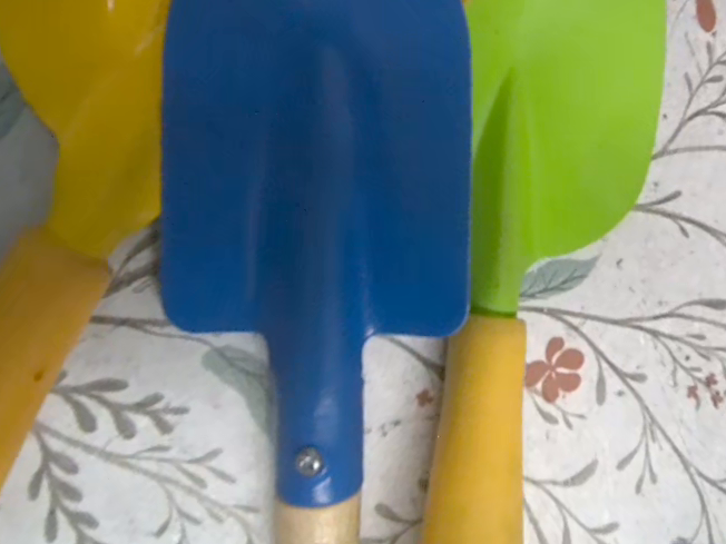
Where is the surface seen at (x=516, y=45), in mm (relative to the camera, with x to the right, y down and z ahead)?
(33, -46, 154)

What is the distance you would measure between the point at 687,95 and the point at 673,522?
0.350 ft

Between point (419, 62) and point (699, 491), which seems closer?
point (419, 62)

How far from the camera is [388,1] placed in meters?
0.132

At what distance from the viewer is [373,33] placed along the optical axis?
13.4cm

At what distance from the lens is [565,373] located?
0.184 meters

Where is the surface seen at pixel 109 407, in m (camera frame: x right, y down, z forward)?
(-0.048, 0.024, 0.163)

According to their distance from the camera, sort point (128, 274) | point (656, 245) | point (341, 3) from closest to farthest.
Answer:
point (341, 3)
point (128, 274)
point (656, 245)

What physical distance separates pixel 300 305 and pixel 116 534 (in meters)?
0.059

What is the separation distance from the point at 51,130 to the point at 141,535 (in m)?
0.079

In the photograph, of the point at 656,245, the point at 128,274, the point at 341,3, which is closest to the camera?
the point at 341,3

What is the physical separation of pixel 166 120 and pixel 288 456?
6.6 centimetres

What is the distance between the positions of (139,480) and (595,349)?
0.345 feet

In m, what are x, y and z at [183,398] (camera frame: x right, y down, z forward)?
(-0.035, 0.023, 0.166)

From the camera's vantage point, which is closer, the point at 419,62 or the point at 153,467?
the point at 419,62

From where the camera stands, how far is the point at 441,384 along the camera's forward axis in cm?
17.7

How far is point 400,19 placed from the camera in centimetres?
13.3

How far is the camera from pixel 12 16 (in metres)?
0.135

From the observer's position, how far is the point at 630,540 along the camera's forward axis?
0.197 meters

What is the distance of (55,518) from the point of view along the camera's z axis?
165 mm

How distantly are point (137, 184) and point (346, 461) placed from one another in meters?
0.065

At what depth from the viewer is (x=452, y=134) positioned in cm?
14.0

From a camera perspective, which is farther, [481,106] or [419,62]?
[481,106]
